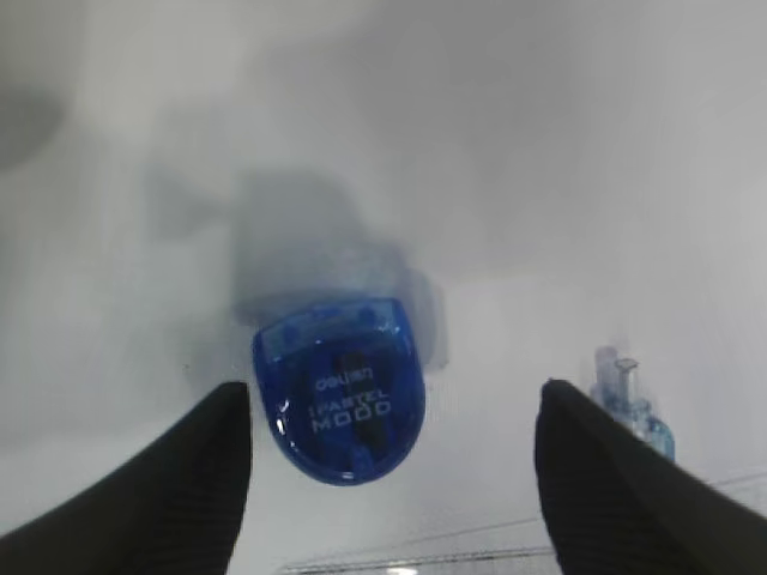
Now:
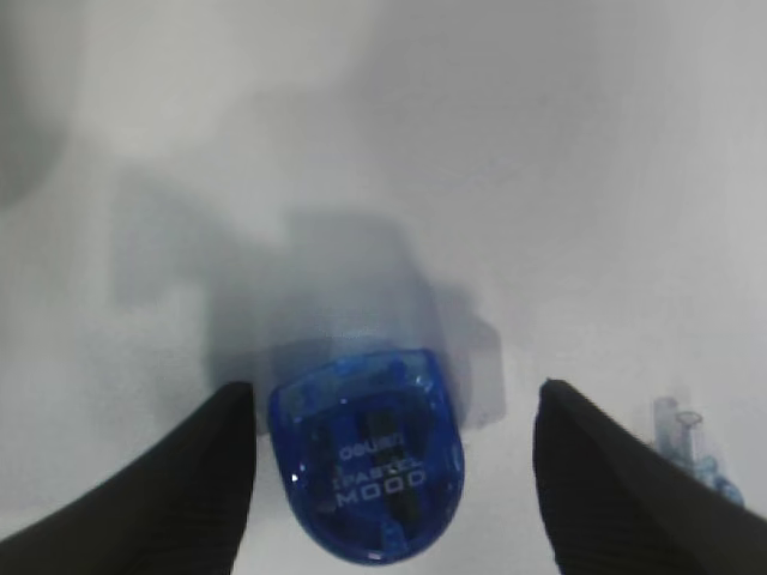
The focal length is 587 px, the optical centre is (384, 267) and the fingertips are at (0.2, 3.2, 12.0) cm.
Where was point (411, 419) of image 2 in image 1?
[379, 360]
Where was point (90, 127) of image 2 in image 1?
[88, 98]
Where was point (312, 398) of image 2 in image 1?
[291, 339]
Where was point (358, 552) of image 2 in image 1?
[332, 473]
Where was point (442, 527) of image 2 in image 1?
[405, 452]
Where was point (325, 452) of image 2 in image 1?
[302, 384]
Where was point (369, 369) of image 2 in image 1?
[342, 315]
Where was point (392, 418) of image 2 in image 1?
[362, 356]
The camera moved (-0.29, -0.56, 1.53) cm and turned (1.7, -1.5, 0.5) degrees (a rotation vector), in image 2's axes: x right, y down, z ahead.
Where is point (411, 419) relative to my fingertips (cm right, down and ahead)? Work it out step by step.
In image 1: (379, 360)
Lens distortion: small
With the camera's turn undone = (379, 360) rotated by (-1.7, 1.5, -0.5) degrees = (395, 378)
Shift in y = 378 - 419 = -41 px
Pixels from centre = 378 - 267 = 111 px
Depth = (focal length * move down - pixels from centre * move ahead) / shift = (587 * (-0.56) - 111 * 1.53) / (-41) = (-328.72 - 169.83) / (-41) = -498.55 / (-41) = 12.2 cm
Right of the camera = (x - centre x) * depth / focal length = (411 - 384) * 12.2 / 587 = 0.6 cm
Down from the camera = (y - centre y) * depth / focal length = (419 - 267) * 12.2 / 587 = 3.2 cm
From the fingertips = (right, down, depth) - fingertips = (0.6, 3.2, 12.2) - (0.2, 3.2, 12.0) = (0.4, 0.0, 0.2) cm
If I closed now, would that point be between the fingertips? yes
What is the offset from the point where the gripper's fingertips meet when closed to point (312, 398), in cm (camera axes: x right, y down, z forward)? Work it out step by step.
In image 1: (291, 339)
Lens distortion: small
With the camera's turn undone = (291, 339) rotated by (-1.7, 1.5, -0.5) degrees = (307, 357)
Shift in y = 357 - 398 = -41 px
Pixels from centre = 357 - 267 = 90 px
Depth = (focal length * move down - pixels from centre * move ahead) / shift = (587 * (-0.56) - 90 * 1.53) / (-41) = (-328.72 - 137.7) / (-41) = -466.42 / (-41) = 11.4 cm
Right of the camera = (x - centre x) * depth / focal length = (312 - 384) * 11.4 / 587 = -1.4 cm
Down from the camera = (y - centre y) * depth / focal length = (398 - 267) * 11.4 / 587 = 2.5 cm
From the fingertips = (right, down, depth) - fingertips = (-1.4, 2.5, 11.4) - (0.2, 3.2, 12.0) = (-1.6, -0.7, -0.6) cm
If I closed now, would that point be between the fingertips? yes
